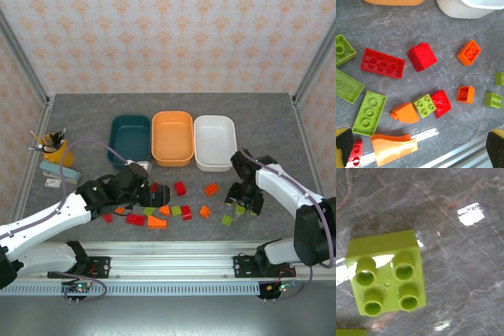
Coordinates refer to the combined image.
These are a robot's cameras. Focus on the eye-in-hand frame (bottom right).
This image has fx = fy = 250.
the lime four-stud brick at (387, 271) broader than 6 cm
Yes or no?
No.
